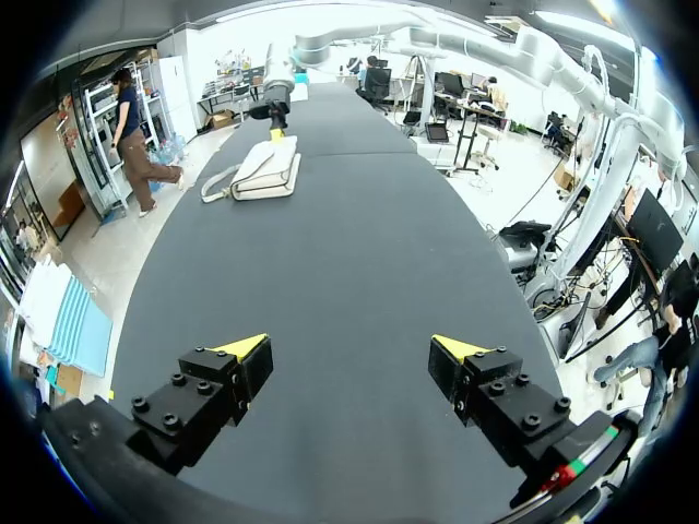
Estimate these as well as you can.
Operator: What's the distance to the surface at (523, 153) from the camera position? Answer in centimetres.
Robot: 306.0
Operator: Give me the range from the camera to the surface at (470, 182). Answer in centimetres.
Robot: 207.3
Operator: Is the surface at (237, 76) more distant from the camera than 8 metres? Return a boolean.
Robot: false
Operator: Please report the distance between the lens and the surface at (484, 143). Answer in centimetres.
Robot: 274.8
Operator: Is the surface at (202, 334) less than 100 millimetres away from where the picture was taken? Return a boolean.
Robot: false
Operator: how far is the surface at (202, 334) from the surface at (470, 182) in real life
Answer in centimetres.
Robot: 249.3
